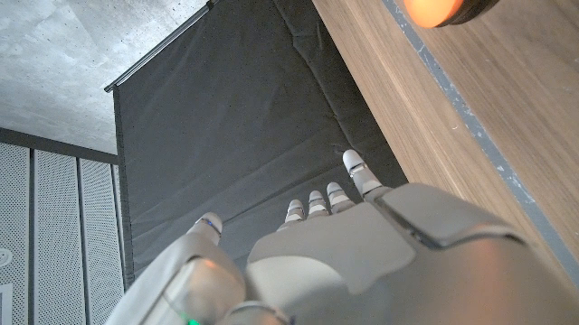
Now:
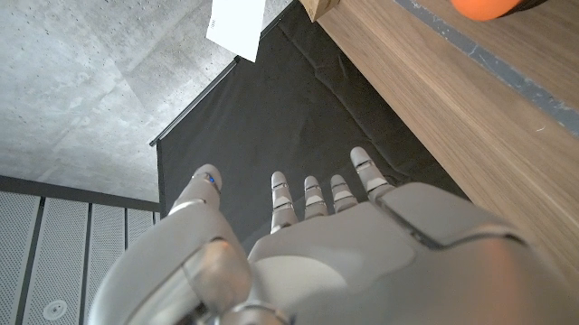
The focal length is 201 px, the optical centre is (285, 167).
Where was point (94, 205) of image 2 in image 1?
[37, 151]
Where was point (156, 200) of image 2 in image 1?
[114, 152]
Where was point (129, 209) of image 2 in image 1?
[82, 160]
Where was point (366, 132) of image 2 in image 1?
[333, 108]
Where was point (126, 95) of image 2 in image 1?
[70, 25]
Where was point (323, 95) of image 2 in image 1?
[297, 63]
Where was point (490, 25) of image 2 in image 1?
[433, 31]
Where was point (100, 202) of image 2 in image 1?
[45, 149]
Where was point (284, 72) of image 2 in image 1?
[260, 31]
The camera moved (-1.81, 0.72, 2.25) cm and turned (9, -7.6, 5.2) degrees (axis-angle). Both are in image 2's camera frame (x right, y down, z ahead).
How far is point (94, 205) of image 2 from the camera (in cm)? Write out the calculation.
Same point in image 1: (37, 151)
Lens distortion: small
With the camera's turn undone = (37, 151) rotated by (-9, 7.6, -5.2) degrees = (94, 201)
Parallax in y = 201 - 205 = -4 px, too small to triangulate
Estimated depth ≈ 120.8 cm
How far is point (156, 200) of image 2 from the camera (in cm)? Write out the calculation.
Same point in image 1: (114, 152)
Lens distortion: small
With the camera's turn undone = (114, 152) rotated by (-9, 7.6, -5.2) degrees = (155, 197)
Parallax in y = 197 - 200 = -3 px, too small to triangulate
Estimated depth ≈ 152.9 cm
